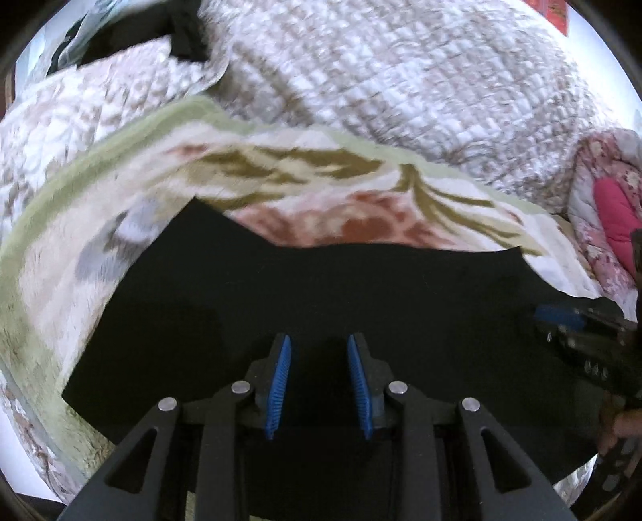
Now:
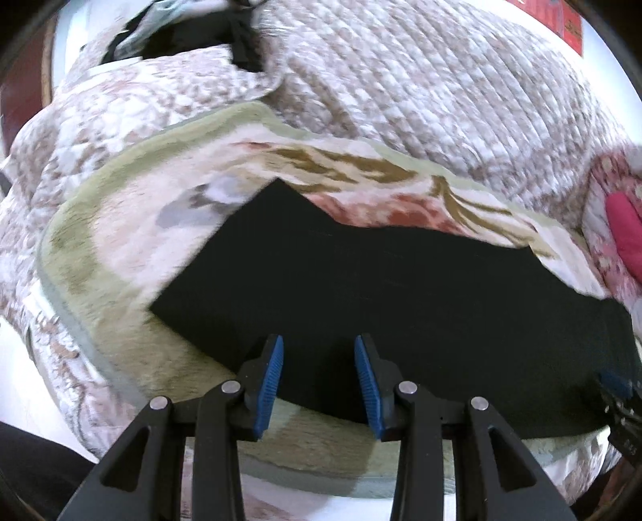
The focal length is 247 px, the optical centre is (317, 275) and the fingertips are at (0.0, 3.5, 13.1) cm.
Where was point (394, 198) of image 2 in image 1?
[352, 199]
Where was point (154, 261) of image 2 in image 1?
[69, 327]
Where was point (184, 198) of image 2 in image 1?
[102, 235]
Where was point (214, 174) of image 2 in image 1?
[138, 196]
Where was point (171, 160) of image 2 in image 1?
[94, 186]
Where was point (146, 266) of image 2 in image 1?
[63, 333]
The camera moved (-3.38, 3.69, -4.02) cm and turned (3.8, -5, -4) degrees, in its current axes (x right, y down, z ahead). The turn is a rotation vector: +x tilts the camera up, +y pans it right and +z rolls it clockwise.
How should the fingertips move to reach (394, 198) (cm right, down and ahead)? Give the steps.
Same point in image 1: (352, 199)
Lens distortion: too large to triangulate
Depth ~ 28.8 cm
Right of the camera ~ 9.7 cm
Down from the camera ~ -9.7 cm
Offset = (right, down, depth) - fingertips = (9.7, -9.7, 28.8) - (0.0, 3.5, 13.1) = (9.7, -13.2, 15.7) cm
Would the fingertips close on that exact spot? no
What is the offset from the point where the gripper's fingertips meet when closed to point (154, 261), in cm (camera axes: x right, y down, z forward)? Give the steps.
Same point in image 1: (69, 327)
Lens distortion: too large to triangulate
Depth ~ 13.9 cm
Right of the camera ~ -10.9 cm
Down from the camera ~ -1.0 cm
Offset = (right, down, depth) - fingertips = (-10.9, -1.0, 13.9) - (0.0, 3.5, 13.1) = (-10.9, -4.5, 0.8) cm
Would the fingertips close on that exact spot? no
